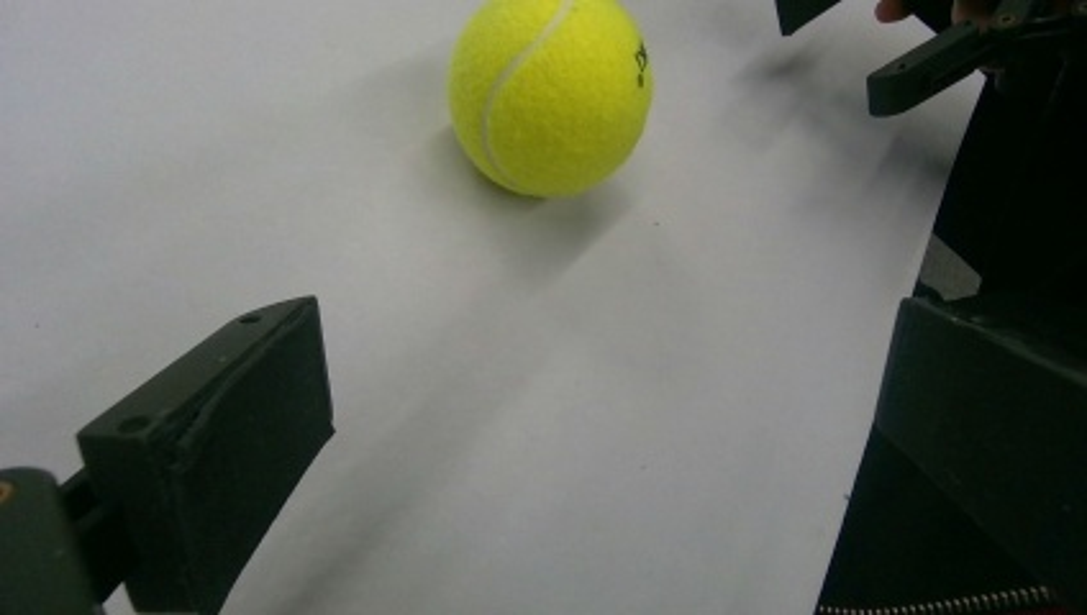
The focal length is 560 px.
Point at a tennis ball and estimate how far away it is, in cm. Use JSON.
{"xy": [549, 70], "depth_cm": 15.2}
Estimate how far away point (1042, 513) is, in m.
0.069
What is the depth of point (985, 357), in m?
0.075
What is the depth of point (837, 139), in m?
0.300
